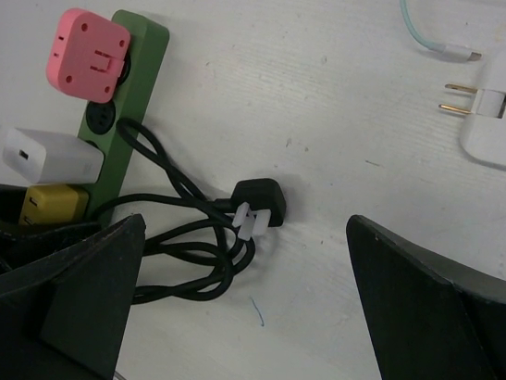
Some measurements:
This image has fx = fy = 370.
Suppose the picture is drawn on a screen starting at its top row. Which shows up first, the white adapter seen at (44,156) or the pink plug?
the pink plug
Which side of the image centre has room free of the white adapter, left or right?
right
